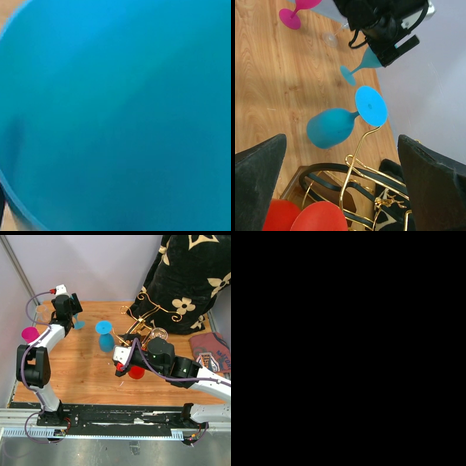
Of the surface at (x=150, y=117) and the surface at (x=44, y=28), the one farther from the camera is the surface at (x=150, y=117).
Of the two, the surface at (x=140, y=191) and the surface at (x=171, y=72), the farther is the surface at (x=140, y=191).
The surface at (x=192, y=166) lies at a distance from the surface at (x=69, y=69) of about 0.06 metres.
